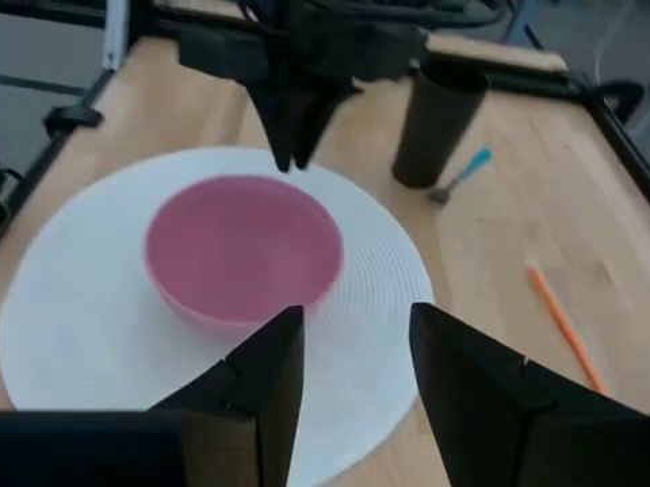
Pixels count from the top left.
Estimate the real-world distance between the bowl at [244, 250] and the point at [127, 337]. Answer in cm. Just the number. 11.8
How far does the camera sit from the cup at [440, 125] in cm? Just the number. 44.9
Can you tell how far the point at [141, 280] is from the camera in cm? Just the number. 37.4
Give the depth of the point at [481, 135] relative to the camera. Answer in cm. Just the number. 61.8
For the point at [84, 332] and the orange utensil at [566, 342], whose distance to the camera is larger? orange utensil at [566, 342]
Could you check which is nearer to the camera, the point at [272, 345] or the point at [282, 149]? point at [272, 345]
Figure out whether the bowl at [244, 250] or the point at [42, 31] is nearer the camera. bowl at [244, 250]
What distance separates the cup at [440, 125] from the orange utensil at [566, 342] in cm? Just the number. 24.1
